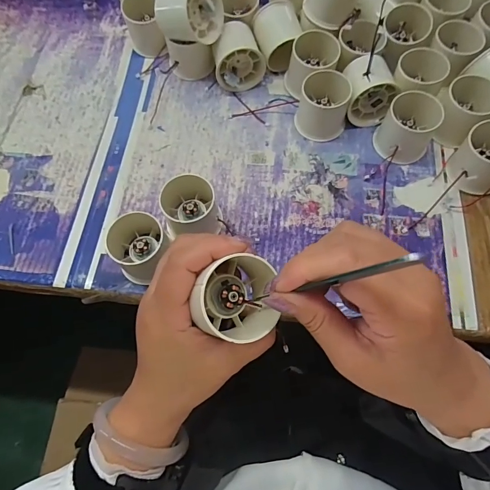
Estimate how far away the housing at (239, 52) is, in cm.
41.0
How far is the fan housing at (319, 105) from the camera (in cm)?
38.9
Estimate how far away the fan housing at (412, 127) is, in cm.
37.6
